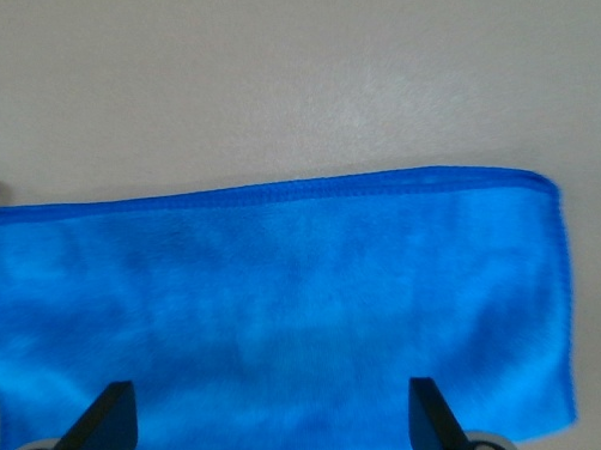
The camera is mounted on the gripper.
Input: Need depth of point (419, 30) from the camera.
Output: 8.6in
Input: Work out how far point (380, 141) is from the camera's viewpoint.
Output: 9.0in
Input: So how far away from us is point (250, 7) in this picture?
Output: 8.6in
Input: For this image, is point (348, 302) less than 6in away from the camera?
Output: No
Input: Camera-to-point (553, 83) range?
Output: 8.8in
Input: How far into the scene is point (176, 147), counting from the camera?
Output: 9.0in
